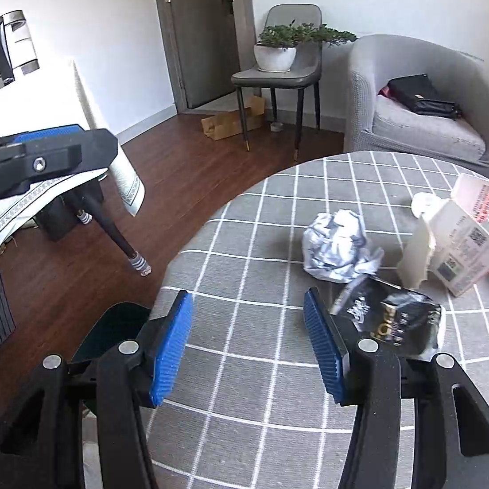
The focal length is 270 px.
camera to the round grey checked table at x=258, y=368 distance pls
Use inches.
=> 5.8 inches
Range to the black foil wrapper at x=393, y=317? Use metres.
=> 0.144 metres
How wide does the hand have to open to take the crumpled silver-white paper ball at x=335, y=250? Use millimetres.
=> 47 millimetres
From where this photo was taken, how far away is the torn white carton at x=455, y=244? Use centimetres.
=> 14.1 centimetres
